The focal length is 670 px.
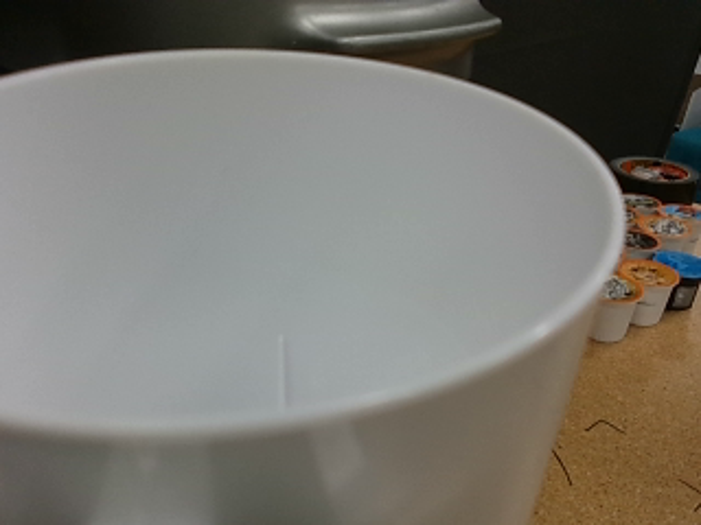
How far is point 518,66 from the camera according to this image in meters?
0.76

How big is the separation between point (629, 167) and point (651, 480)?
0.50 meters

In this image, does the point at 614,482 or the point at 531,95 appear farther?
the point at 531,95

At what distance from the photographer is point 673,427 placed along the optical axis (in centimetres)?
47.2

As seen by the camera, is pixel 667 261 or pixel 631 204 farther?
pixel 631 204

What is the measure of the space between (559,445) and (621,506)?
0.190 feet

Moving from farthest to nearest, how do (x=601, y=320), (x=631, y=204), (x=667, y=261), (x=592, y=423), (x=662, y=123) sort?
1. (x=662, y=123)
2. (x=631, y=204)
3. (x=667, y=261)
4. (x=601, y=320)
5. (x=592, y=423)

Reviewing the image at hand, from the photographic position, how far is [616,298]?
54.9 cm

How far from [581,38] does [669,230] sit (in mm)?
277

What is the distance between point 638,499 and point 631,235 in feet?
1.03

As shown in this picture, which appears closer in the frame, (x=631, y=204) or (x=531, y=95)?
(x=631, y=204)

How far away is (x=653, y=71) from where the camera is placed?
92.7 centimetres

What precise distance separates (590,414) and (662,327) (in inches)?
6.11

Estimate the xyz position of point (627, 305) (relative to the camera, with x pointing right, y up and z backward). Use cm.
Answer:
(21.5, -3.5, -54.6)

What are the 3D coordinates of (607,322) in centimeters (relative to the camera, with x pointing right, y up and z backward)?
(20.3, -5.0, -55.5)

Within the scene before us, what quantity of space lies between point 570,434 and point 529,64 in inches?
18.37

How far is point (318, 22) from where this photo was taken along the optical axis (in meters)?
0.14

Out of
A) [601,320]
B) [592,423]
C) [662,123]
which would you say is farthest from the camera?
[662,123]

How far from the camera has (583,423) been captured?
0.47 m

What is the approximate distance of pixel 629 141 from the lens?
976 mm

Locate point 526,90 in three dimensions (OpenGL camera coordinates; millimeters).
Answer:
(195, 202, -794)

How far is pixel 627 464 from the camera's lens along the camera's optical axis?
0.44 metres

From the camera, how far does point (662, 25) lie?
2.919ft
